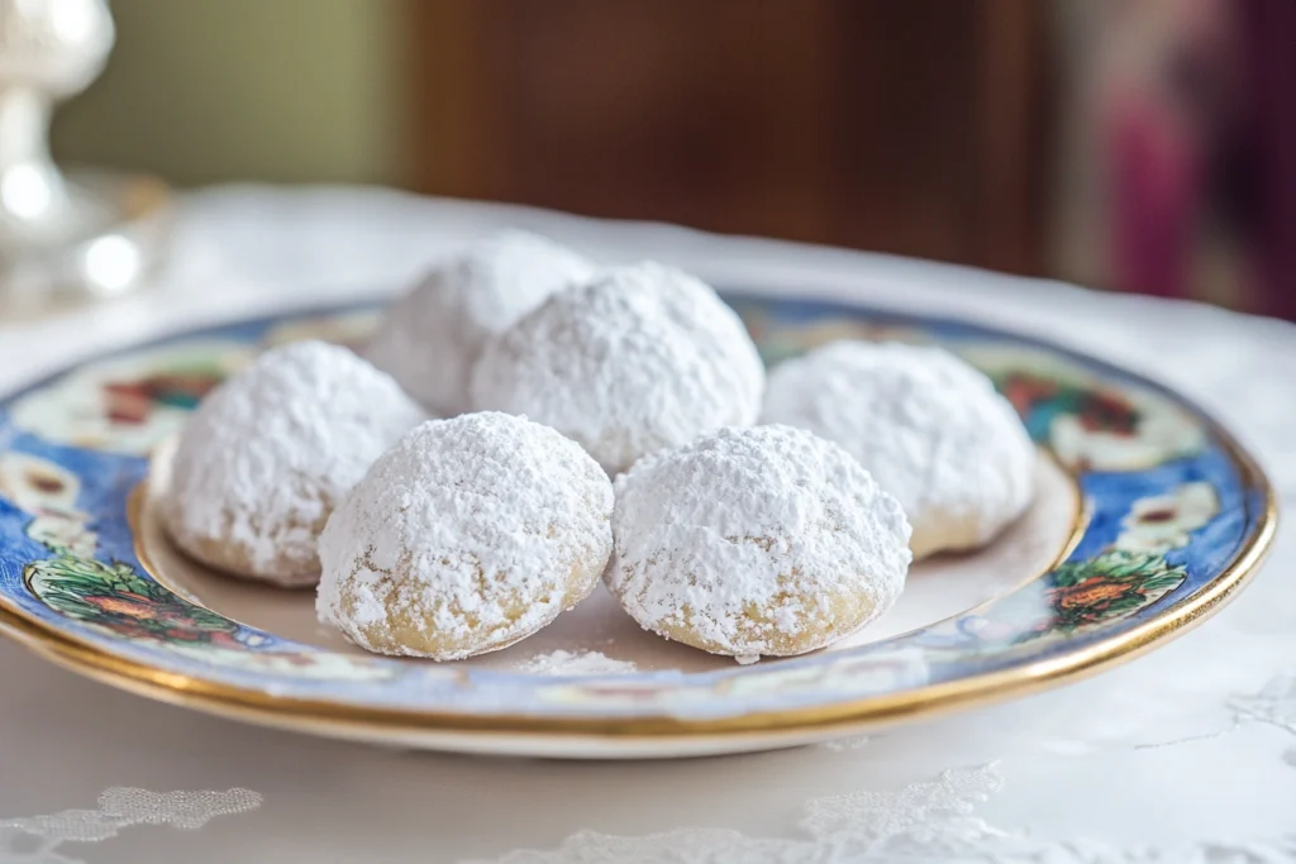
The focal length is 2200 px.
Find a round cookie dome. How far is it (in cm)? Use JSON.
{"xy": [465, 539], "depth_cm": 28.1}
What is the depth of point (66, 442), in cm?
35.1
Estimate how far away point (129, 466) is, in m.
0.350
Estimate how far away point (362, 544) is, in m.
0.287
